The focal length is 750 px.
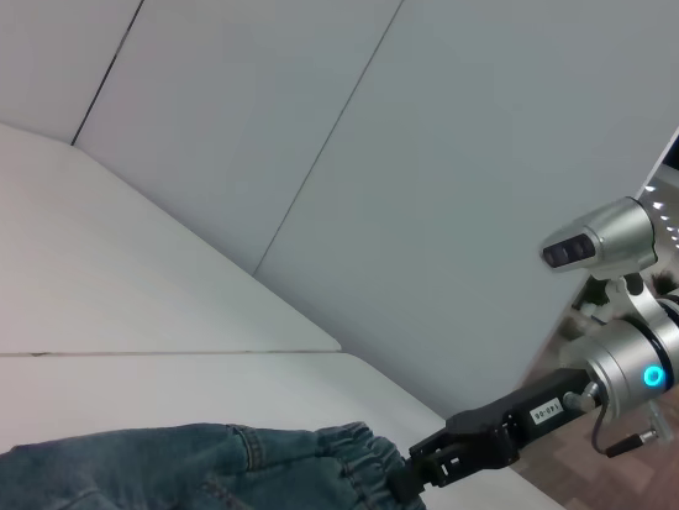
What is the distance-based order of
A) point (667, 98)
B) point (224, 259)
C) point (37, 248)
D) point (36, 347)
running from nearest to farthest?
1. point (36, 347)
2. point (37, 248)
3. point (667, 98)
4. point (224, 259)

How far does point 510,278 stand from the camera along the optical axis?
0.860 metres

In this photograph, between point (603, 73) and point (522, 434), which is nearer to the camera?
point (522, 434)

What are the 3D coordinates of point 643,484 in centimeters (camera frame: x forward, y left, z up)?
(364.7, -145.9, -110.3)

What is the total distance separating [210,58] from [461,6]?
1.180 ft

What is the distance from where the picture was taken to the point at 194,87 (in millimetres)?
1064

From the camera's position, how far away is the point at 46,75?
1.037 m

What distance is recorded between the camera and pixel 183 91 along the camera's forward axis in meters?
1.072

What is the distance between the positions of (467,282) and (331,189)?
0.712 feet

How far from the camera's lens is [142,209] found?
101.2 centimetres

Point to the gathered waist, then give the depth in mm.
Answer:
(354, 469), 526 mm

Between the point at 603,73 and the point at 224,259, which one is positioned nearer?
the point at 603,73

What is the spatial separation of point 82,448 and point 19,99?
751mm

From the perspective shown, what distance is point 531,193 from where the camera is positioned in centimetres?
85.7

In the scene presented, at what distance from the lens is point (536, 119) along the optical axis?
85.9 centimetres

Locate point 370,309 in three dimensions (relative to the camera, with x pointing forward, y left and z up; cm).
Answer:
(93.2, -3.9, -6.8)

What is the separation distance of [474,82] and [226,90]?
0.351m

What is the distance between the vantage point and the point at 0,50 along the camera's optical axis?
37.96 inches
